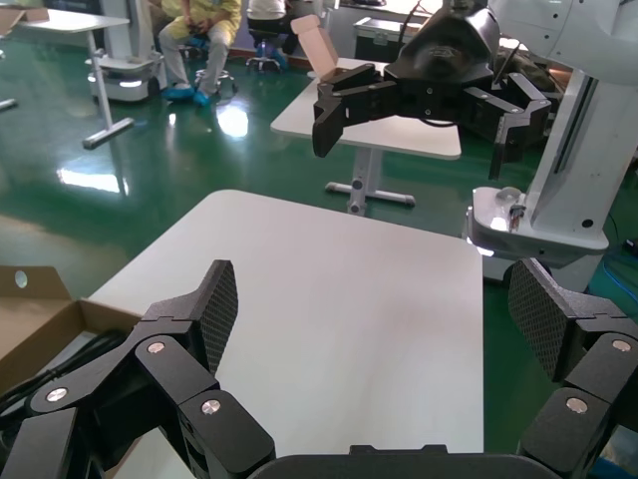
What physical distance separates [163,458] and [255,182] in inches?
93.03

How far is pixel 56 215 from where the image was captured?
2.32 meters

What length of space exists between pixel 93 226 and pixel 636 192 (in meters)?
3.66

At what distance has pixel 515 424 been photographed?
1.47 metres

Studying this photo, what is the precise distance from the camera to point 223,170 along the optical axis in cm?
286.9

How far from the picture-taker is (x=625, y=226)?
8.893 ft

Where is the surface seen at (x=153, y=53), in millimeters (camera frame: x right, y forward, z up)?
(-1442, 3862, 1621)

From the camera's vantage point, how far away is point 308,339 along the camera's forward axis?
2.053 ft

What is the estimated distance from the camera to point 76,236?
85.72 inches

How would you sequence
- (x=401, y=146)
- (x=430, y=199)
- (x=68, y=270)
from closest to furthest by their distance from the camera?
1. (x=401, y=146)
2. (x=68, y=270)
3. (x=430, y=199)

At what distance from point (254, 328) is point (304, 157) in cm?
255.8

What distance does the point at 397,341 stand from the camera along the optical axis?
2.064ft

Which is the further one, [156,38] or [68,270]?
[156,38]

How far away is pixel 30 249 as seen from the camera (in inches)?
81.60

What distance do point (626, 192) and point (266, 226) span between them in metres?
3.32

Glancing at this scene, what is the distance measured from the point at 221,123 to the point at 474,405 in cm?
340.2

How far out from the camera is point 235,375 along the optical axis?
0.57 metres

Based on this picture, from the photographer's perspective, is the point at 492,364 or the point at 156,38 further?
the point at 156,38

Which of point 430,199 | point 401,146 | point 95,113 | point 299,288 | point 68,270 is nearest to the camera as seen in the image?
point 299,288

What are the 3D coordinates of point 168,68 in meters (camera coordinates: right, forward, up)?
(-1.302, 3.857, 1.491)

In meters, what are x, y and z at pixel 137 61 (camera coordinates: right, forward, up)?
(-1.535, 3.757, 1.507)

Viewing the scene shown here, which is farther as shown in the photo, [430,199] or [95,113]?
[95,113]

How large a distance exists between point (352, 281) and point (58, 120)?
3.54 metres
